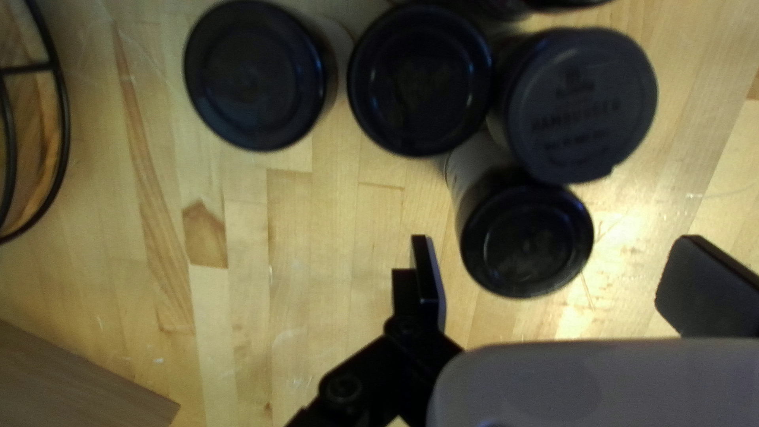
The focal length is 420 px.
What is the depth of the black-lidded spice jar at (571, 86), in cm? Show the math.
Physical size ≈ 4.3 cm
Edges: (571, 28), (573, 182)
Size in pixels = sqrt((573 - 571)^2 + (182 - 28)^2) = 154 px
Depth = focal length * physical size / size in pixels = 420 * 4.3 / 154 = 11.7 cm
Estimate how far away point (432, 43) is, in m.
0.118
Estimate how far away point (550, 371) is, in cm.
7.5
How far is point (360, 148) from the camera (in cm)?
24.2
